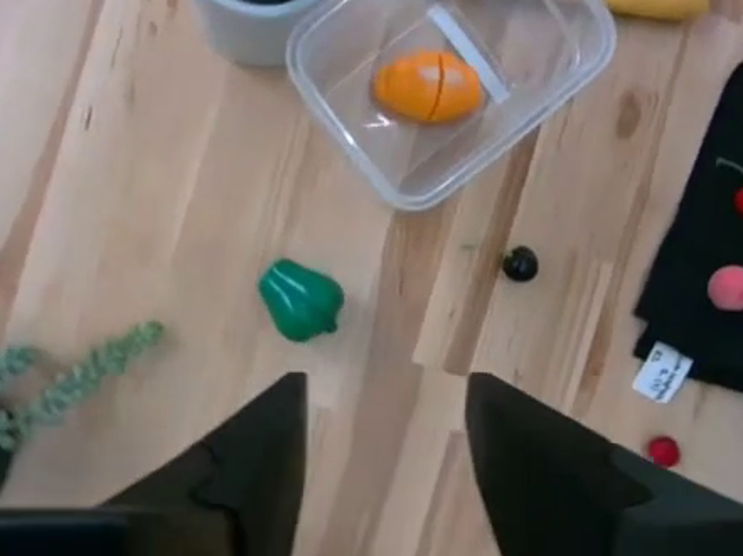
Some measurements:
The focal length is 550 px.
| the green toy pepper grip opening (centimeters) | 5 |
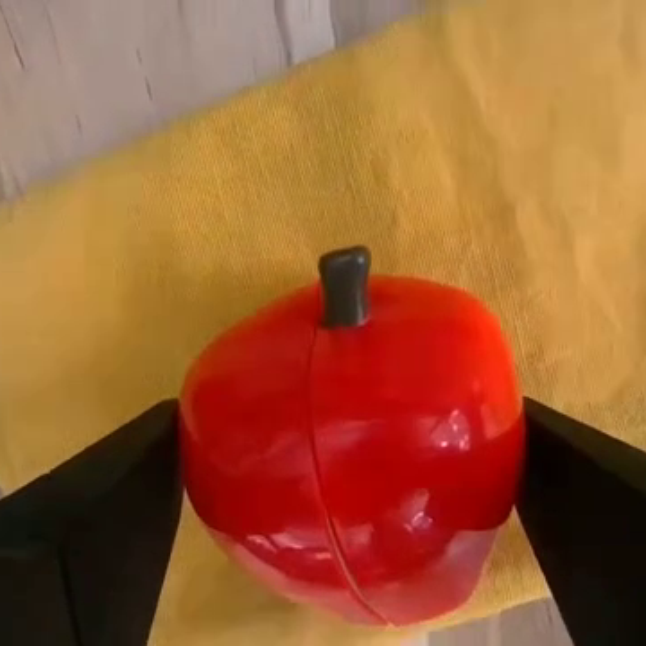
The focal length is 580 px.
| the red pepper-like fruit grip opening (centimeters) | 5 |
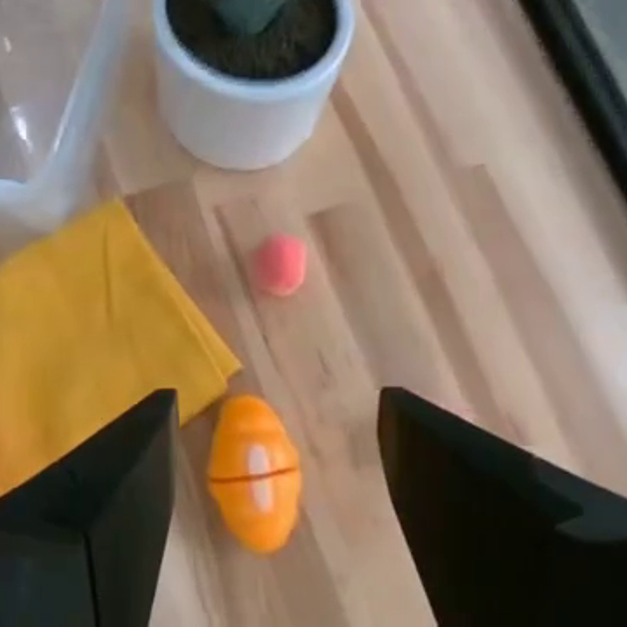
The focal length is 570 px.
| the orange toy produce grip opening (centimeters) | 4 |
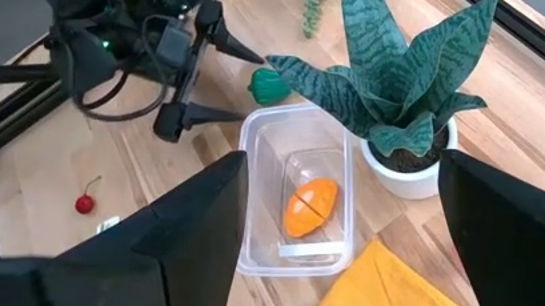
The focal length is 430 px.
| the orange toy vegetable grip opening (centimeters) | 4 |
